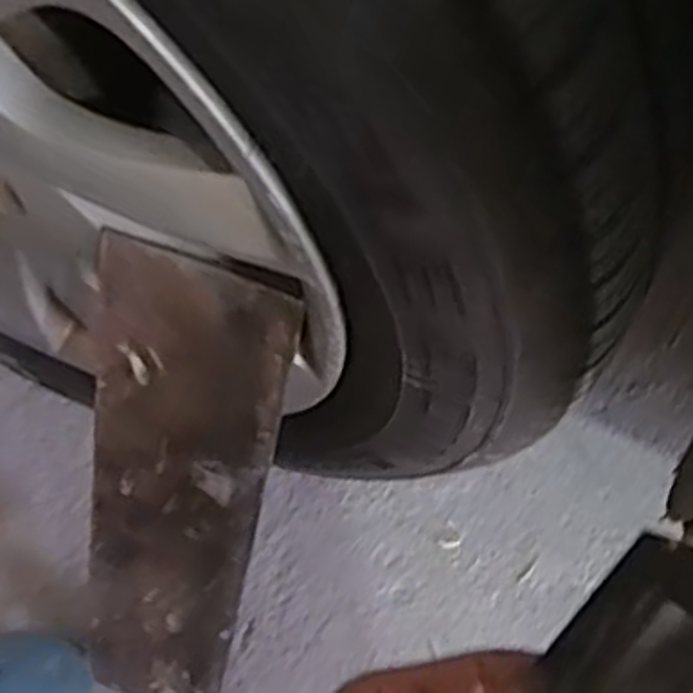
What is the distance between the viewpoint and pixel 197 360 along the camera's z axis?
44.1 cm

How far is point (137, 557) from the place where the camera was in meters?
0.528

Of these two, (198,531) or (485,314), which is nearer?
(485,314)

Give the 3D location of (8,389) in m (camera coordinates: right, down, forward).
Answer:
(-0.231, 0.031, 0.703)

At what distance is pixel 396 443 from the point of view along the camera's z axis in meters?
0.449

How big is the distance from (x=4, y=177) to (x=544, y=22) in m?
0.266

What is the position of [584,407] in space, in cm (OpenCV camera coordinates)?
(16.4, 4.2, 68.7)

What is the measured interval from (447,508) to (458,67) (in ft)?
1.481

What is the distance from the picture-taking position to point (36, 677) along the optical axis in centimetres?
59.4

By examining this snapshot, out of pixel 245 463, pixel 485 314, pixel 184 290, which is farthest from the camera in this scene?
pixel 245 463

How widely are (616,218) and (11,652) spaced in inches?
18.72

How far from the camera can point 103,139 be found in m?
0.399

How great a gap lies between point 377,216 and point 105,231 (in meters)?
0.169

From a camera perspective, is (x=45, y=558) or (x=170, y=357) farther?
(x=45, y=558)

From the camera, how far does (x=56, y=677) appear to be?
59.3 cm

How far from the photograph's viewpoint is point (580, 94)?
0.260 metres

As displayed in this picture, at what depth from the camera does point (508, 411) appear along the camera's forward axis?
1.257ft

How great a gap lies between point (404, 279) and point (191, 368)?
162mm

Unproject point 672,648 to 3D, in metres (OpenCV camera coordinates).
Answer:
(0.087, 0.080, 0.257)

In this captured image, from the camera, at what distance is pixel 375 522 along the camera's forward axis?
2.152 feet

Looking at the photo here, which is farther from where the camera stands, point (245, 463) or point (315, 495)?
point (315, 495)

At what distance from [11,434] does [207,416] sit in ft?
0.944

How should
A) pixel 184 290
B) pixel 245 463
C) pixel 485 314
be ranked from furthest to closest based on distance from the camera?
pixel 245 463
pixel 184 290
pixel 485 314
